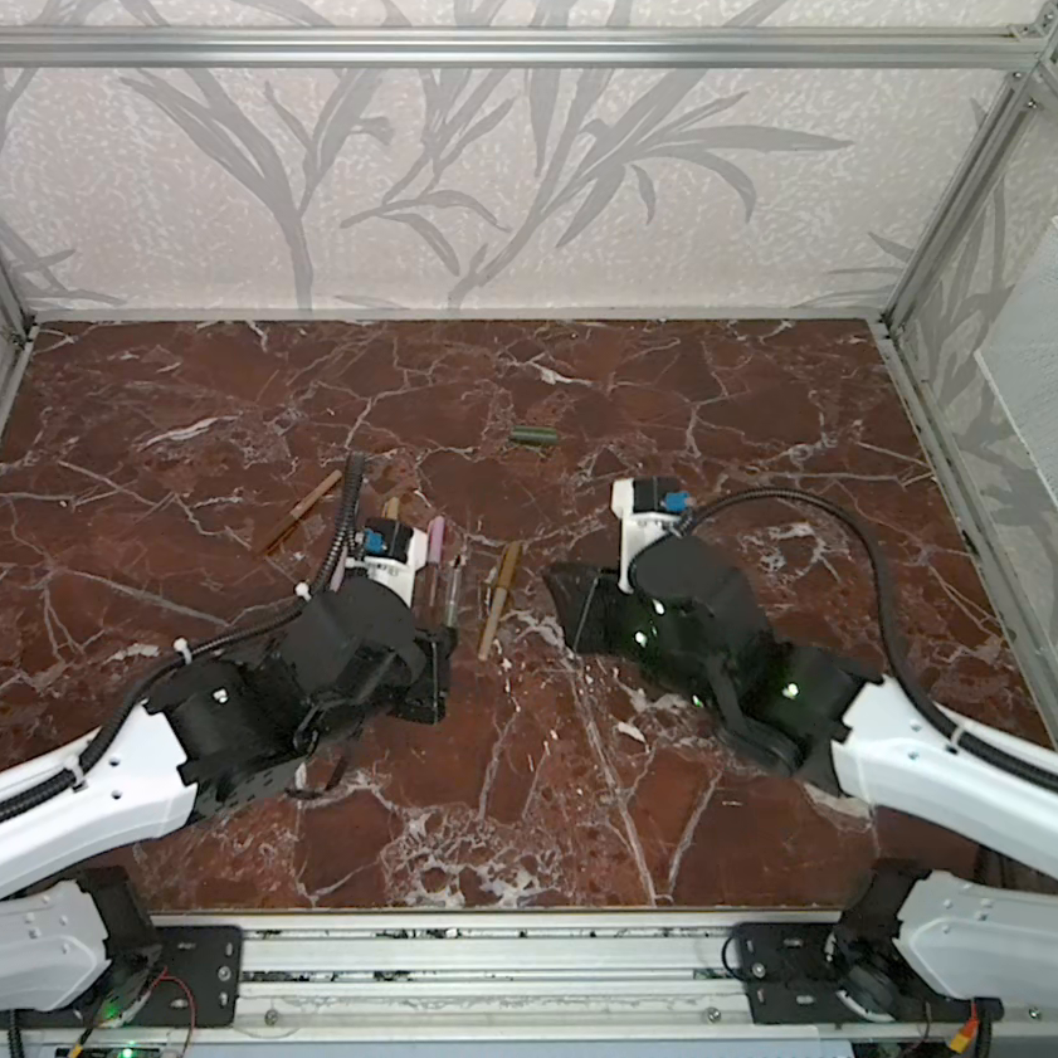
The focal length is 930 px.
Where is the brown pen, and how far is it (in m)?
(328, 482), 1.071 m
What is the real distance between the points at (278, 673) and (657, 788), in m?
0.451
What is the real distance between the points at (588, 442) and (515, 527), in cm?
15.0
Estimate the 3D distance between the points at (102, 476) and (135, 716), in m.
0.586
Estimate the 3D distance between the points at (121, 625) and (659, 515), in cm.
57.1
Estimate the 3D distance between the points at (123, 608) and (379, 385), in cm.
40.1
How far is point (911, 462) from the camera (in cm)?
109.2
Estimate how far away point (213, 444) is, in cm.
111.3
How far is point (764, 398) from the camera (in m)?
1.163
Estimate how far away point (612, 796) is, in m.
0.849
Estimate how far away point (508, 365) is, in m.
1.191
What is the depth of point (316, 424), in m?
1.130
